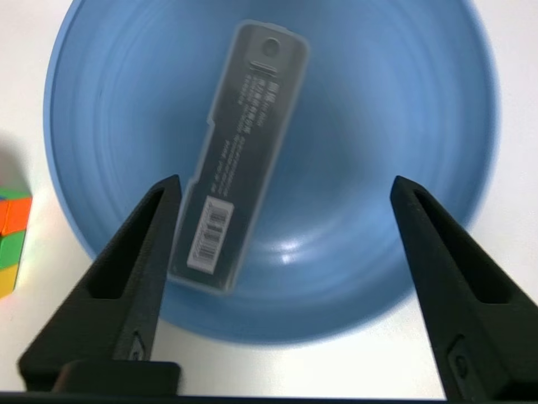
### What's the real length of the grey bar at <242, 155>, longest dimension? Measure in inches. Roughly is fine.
5

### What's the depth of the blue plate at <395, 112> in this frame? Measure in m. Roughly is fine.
0.18

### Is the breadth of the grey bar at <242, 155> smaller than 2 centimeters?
nope

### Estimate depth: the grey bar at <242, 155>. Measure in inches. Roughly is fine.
7

